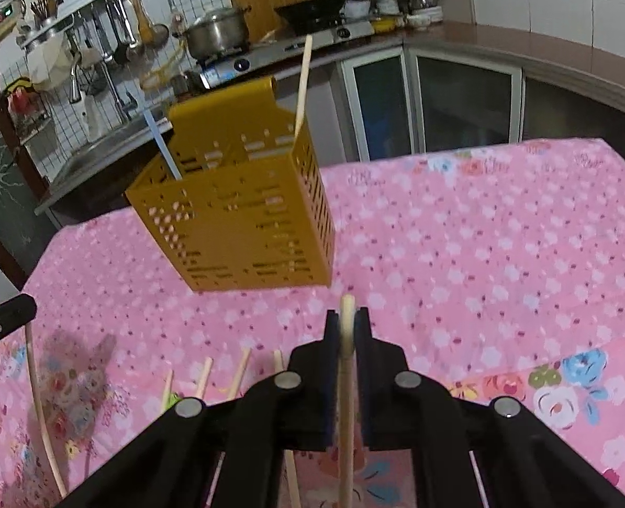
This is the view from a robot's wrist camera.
Q1. The spot at x=111, y=424 and the spot at x=437, y=123: which of them is farther from the lens?
A1. spot at x=437, y=123

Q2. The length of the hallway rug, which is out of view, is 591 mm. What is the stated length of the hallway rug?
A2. 591 mm

Q3. Is the spot at x=491, y=63 or the yellow perforated utensil holder at x=239, y=219 the nearer one?
A3. yellow perforated utensil holder at x=239, y=219

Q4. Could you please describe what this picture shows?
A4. The picture shows a black gripper holding a light-coloured stick over a table with a pink floral cloth, on which a yellow perforated basket and several other sticks can be seen, with a kitchen counter, a stove and hanging utensils in the background.

Q5. how far the light blue stick at x=160, y=141 from the spot at x=437, y=123
Measure in cm. Number only.
A5. 125.4

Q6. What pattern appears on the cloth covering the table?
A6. The cloth bears a floral pattern on a pink background.

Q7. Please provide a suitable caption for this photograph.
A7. A robotic gripper holds a pale stick above a pink floral tablecloth in a kitchen.

Q8. closer to camera: the spot at x=309, y=92 or the light blue stick at x=160, y=141?
A8. light blue stick at x=160, y=141

